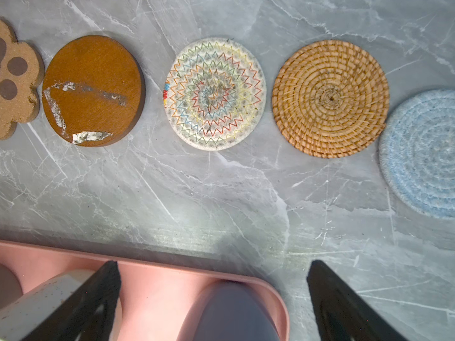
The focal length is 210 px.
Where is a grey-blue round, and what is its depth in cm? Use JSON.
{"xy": [443, 153], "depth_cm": 19.0}
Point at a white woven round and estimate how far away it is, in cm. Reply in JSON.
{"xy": [215, 94], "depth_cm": 21.2}
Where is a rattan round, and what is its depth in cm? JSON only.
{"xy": [330, 98], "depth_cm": 20.4}
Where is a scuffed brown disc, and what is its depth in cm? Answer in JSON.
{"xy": [91, 89], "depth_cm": 22.0}
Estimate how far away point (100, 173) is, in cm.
22.7
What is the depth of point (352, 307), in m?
0.067
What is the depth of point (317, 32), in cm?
21.1
